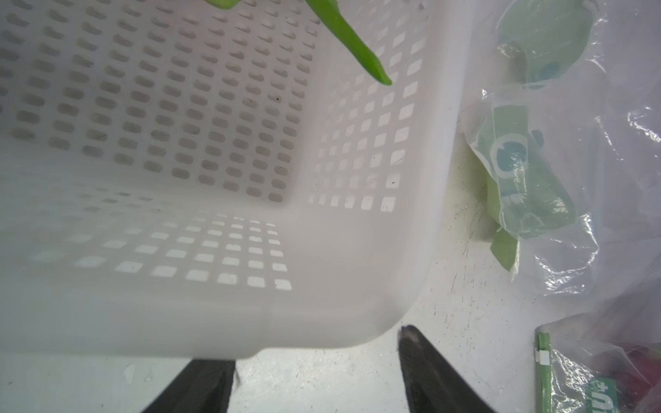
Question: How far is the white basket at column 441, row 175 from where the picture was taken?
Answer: 4.0 inches.

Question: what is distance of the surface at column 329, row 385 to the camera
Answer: 7.9 inches.

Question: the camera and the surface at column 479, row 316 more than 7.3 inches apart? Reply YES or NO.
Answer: YES.

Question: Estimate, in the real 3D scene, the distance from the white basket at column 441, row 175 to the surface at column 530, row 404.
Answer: 13.4 inches.

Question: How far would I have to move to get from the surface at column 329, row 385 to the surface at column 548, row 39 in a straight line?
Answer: 16.9 inches.

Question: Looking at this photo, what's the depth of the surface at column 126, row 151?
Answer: 5.8 inches.

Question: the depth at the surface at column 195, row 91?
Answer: 6.2 inches.

